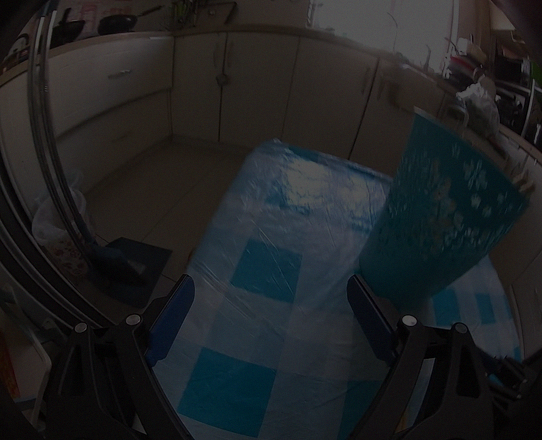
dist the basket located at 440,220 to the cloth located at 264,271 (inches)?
Roughly 5.7 inches in a straight line.
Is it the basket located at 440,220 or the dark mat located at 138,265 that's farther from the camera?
I think the dark mat.
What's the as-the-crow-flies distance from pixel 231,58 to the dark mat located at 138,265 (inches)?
Just about 40.1 inches.
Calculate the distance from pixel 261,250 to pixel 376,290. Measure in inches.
Around 4.7 inches.
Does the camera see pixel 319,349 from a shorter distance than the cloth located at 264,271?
yes
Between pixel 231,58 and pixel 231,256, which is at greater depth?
Pixel 231,58 is further.
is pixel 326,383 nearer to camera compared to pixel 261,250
yes
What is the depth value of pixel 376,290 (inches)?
Maybe 6.8 inches.
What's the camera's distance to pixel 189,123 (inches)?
Close to 43.9 inches.
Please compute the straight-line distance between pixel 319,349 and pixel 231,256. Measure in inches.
4.3 inches or so.
